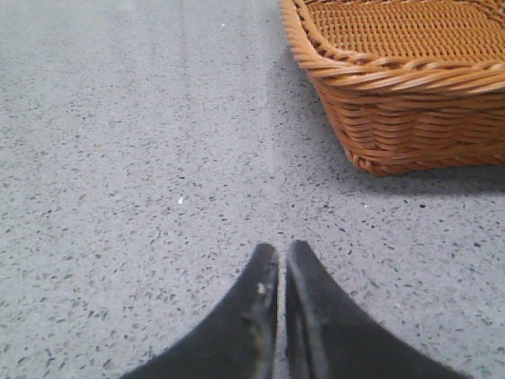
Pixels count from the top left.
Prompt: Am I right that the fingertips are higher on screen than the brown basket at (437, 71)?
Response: No.

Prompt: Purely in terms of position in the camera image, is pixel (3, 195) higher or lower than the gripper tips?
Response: In the camera image, pixel (3, 195) appears higher than the gripper tips.

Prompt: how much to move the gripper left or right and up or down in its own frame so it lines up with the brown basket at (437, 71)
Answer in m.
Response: You'd move 0.061 m right and 0.048 m up.

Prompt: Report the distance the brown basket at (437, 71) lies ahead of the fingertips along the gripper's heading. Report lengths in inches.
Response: 2.9 in along the approach axis.

